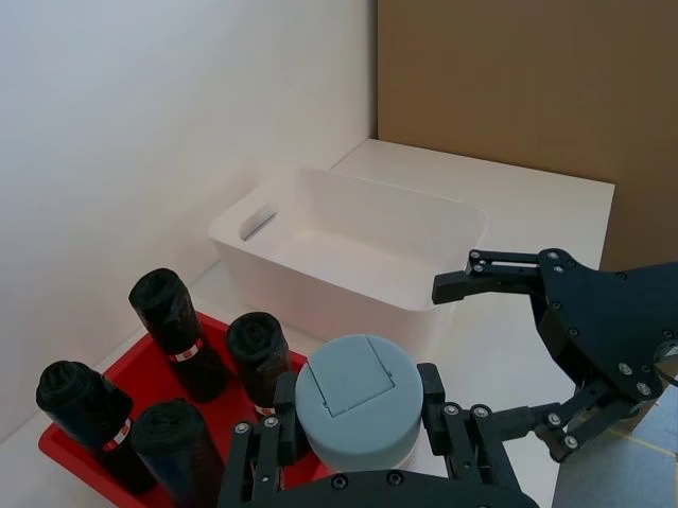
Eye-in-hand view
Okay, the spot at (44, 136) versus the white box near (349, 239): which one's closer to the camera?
the spot at (44, 136)
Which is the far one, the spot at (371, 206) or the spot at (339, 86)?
the spot at (339, 86)
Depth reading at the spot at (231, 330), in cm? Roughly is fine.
32 cm
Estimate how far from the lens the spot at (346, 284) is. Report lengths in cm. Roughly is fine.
58 cm
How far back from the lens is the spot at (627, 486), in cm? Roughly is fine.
93 cm
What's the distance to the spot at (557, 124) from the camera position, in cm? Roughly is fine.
72 cm
